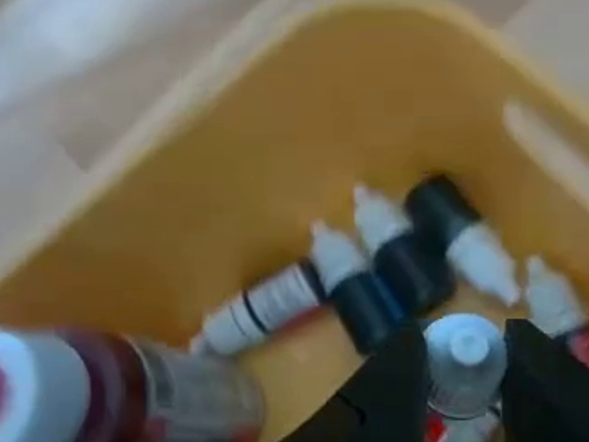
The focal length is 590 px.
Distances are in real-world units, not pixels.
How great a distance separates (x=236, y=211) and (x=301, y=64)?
0.050 m

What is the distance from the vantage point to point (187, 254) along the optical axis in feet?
0.609

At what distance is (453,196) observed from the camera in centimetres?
18.7

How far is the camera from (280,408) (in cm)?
19.6

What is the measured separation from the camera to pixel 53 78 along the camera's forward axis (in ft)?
0.962

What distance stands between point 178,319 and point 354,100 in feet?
0.303

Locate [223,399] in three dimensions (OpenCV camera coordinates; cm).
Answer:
(-2.0, 5.2, 17.5)

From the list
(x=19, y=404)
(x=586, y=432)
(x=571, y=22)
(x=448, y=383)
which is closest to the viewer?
(x=586, y=432)

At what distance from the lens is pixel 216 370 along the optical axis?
18.0 cm

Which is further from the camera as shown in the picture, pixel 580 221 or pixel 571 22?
pixel 571 22

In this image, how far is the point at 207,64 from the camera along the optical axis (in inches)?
10.57

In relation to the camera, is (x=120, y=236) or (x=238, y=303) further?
(x=238, y=303)

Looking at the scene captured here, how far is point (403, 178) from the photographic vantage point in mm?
200

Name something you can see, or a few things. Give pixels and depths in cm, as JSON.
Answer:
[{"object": "white cap", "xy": [464, 372], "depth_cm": 8.8}]

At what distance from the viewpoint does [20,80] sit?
11.76 inches

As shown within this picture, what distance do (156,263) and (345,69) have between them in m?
0.079

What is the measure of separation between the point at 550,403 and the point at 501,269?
0.372 ft

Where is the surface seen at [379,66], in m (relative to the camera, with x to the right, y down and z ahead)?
(0.024, -0.043, 0.164)
